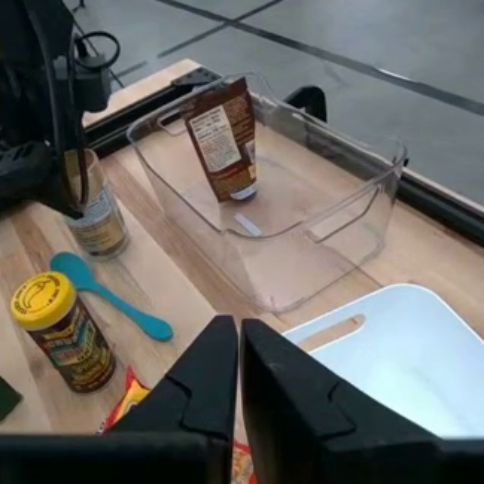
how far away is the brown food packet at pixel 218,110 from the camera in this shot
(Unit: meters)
The depth is 0.51 meters.
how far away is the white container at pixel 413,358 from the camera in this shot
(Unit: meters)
The depth is 0.36 meters.
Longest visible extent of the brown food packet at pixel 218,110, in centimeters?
close to 13 centimeters
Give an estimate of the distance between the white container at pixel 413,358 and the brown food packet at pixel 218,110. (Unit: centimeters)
About 31 centimeters.
